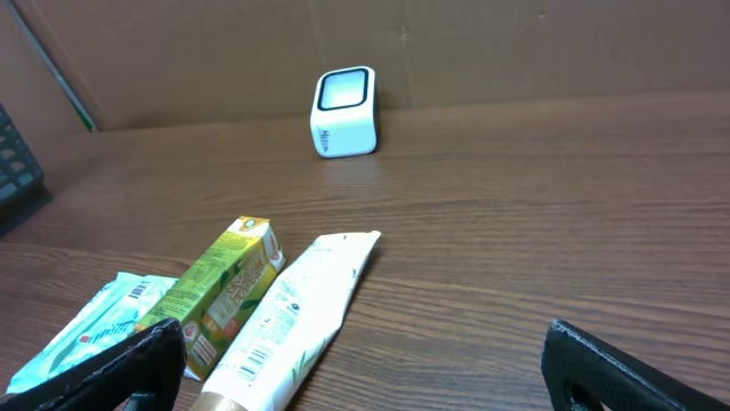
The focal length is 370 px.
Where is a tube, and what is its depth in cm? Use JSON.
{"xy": [292, 325], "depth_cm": 27.2}
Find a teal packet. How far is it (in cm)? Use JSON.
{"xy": [99, 327], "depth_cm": 31.8}
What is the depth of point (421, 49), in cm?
57.6
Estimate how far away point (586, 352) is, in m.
0.08
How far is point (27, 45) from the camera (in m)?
0.86
